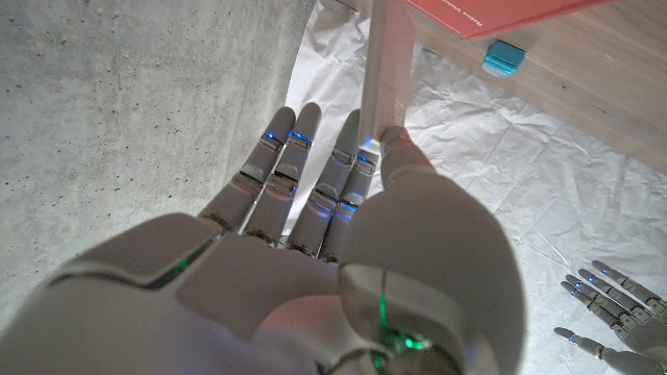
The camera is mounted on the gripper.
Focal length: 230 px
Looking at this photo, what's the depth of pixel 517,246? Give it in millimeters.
795 millimeters
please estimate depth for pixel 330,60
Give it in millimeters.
734 millimeters
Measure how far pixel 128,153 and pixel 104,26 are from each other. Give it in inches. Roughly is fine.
8 inches
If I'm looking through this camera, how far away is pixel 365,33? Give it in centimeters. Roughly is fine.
73 centimeters
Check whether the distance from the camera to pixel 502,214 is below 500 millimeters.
no
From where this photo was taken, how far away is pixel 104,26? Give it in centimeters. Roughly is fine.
33 centimeters
